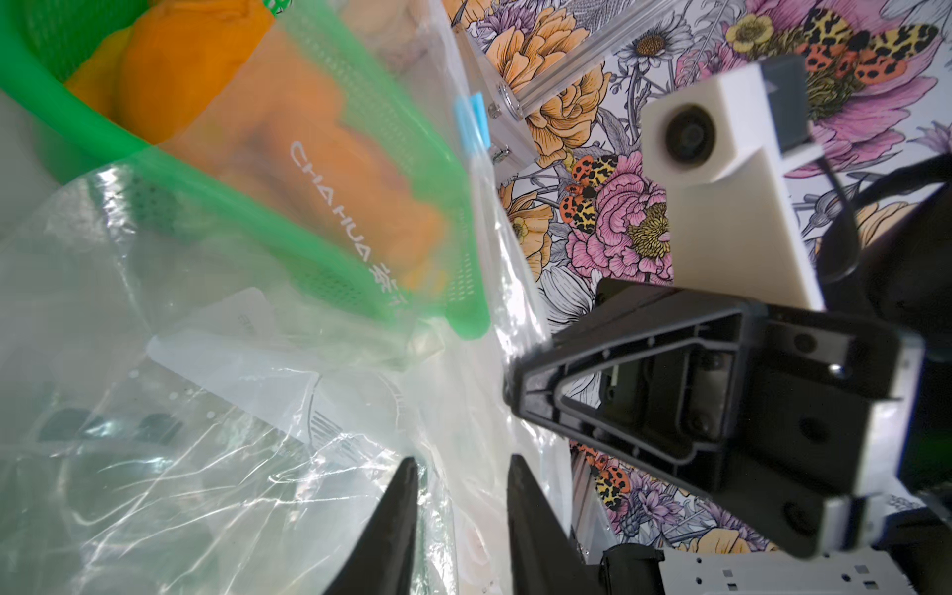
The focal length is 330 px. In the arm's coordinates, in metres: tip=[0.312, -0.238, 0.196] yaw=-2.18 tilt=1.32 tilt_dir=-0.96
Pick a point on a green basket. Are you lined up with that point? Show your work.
Green basket: pixel (77, 26)
Going straight down, the gripper lands at: (208, 519)
Gap right in the image ≈ -0.167 m
Gap up in the image ≈ 0.208 m
Image right, in the arm's axes = (cos(yaw), sin(yaw)) = (cos(-2.18), sin(-2.18)) = (-0.572, -0.820)
Image up, in the arm's axes = (-sin(yaw), cos(yaw)) = (0.820, -0.572)
Move = gap right * image right + gap up * image up = -0.167 * (-0.572, -0.820) + 0.208 * (0.820, -0.572) = (0.266, 0.018) m
Target = tip + move = (0.312, -0.238) + (0.266, 0.018) = (0.578, -0.220) m
Length of the move = sqrt(0.266^2 + 0.018^2) = 0.267 m
Lined up (within 0.02 m)? 0.267 >= 0.02, so no
